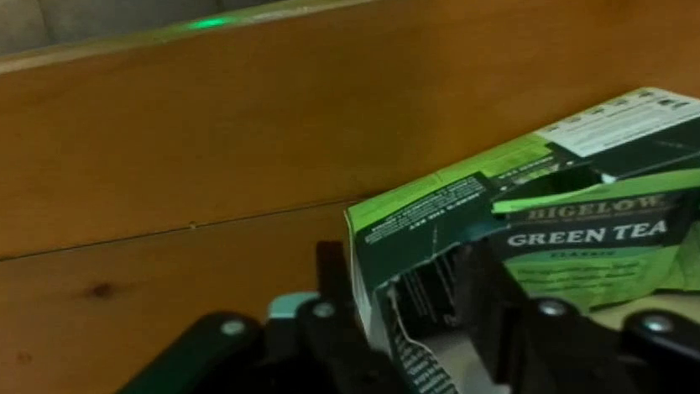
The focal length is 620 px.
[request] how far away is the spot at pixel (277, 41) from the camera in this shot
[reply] 25.8 centimeters.
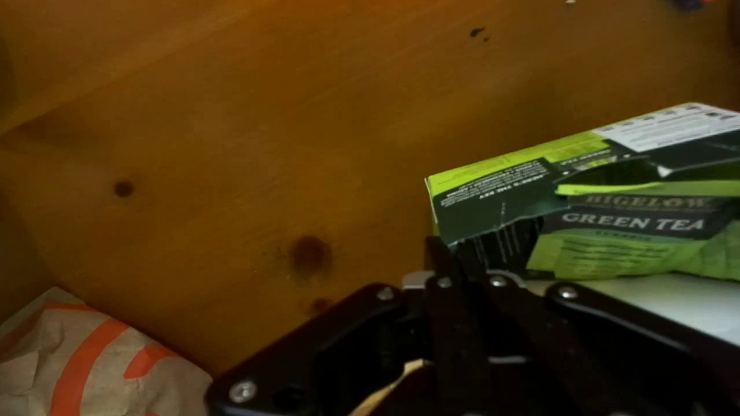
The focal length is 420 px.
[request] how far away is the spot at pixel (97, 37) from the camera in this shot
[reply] 19.2 centimeters.
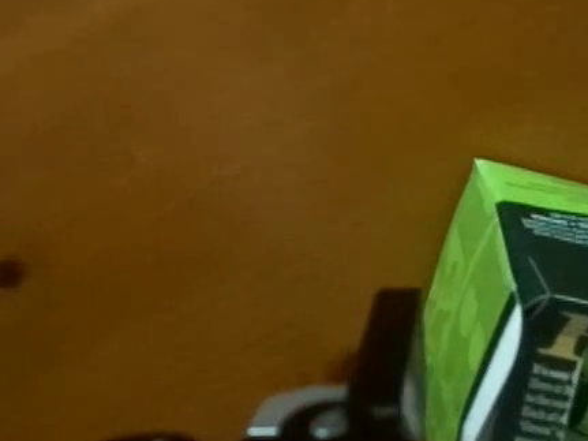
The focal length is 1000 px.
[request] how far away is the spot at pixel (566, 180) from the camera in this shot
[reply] 28.3 centimeters.
